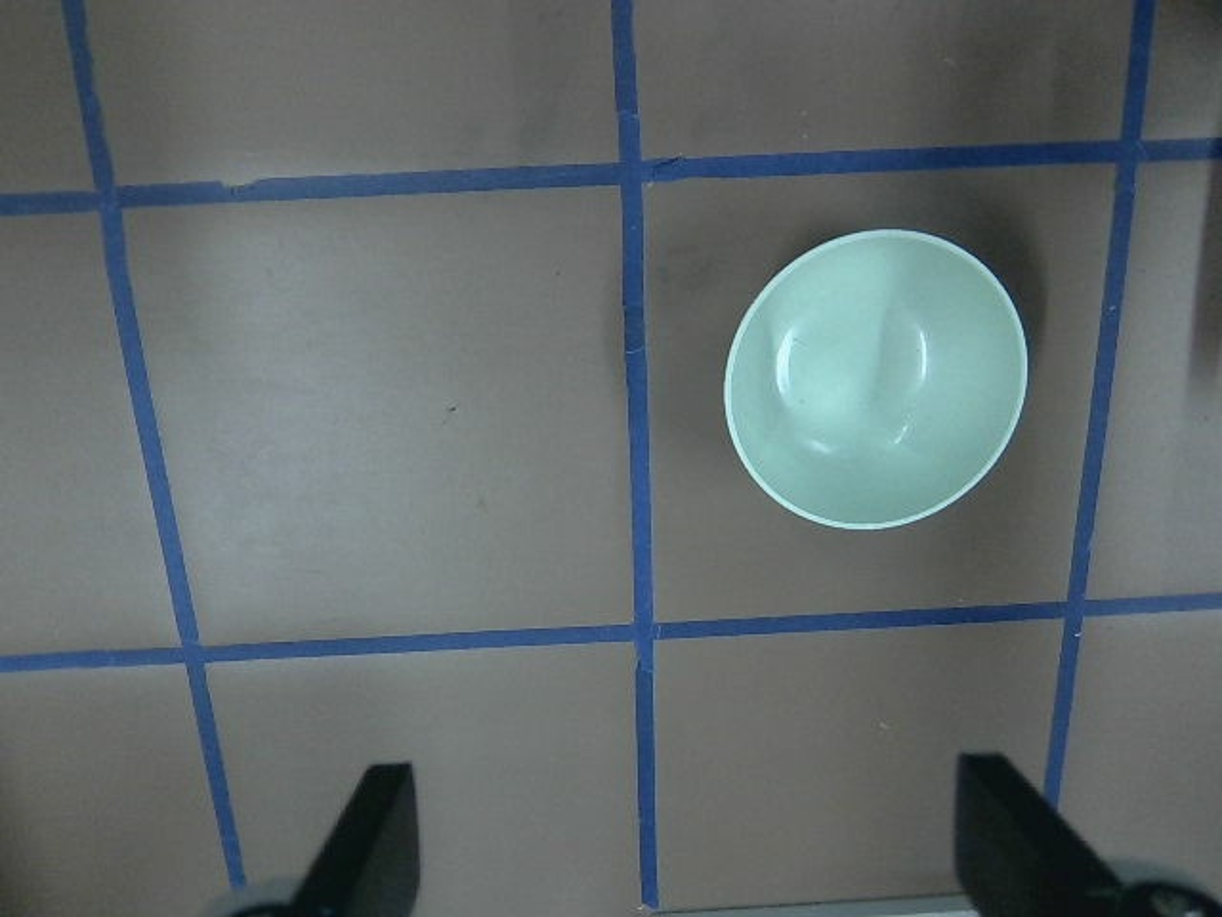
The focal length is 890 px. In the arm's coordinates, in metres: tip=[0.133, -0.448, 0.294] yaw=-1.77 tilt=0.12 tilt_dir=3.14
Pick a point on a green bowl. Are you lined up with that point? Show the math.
Green bowl: pixel (875, 371)
Going straight down, the gripper lands at: (625, 440)
Error right in the picture ≈ 0.124 m
Error up in the picture ≈ 0.033 m
Picture right, in the arm's axes = (cos(yaw), sin(yaw)) = (cos(-1.77), sin(-1.77)) = (-0.198, -0.980)
Picture up, in the arm's axes = (-sin(yaw), cos(yaw)) = (0.980, -0.198)
Move = error right × picture right + error up × picture up = 0.124 × (-0.198, -0.980) + 0.033 × (0.980, -0.198) = (0.008, -0.128) m
Goal = tip + move = (0.133, -0.448) + (0.008, -0.128) = (0.141, -0.576) m
Length of the move = √(0.008² + (-0.128)²) = 0.128 m
Lined up (within 0.02 m)? 0.128 ≥ 0.02, so no
